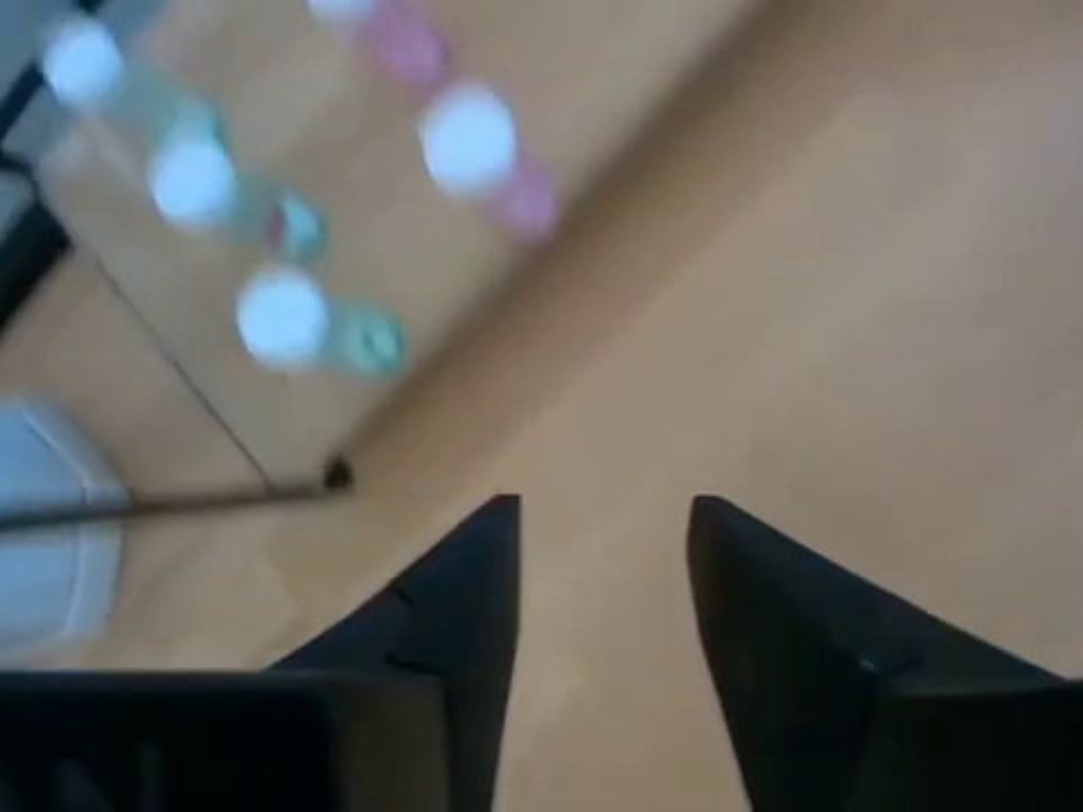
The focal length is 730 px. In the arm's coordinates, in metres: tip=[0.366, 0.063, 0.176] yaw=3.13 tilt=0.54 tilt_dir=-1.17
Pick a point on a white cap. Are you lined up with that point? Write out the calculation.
White cap: at (283, 296)
Going straight down, the gripper lands at: (675, 524)
Gap right in the picture ≈ -0.108 m
Gap up in the picture ≈ 0.069 m
Picture right, in the arm's axes = (cos(yaw), sin(yaw)) = (cos(3.13), sin(3.13)) = (-1.000, 0.012)
Picture up, in the arm's axes = (-sin(yaw), cos(yaw)) = (-0.012, -1.000)
Move = gap right × picture right + gap up × picture up = -0.108 × (-1.000, 0.012) + 0.069 × (-0.012, -1.000) = (0.107, -0.070) m
New position = tip + move = (0.366, 0.063) + (0.107, -0.070) = (0.473, -0.007) m
Length of the move = √(0.107² + (-0.070)²) = 0.128 m
Lined up (within 0.02 m)? 0.128 ≥ 0.02, so no
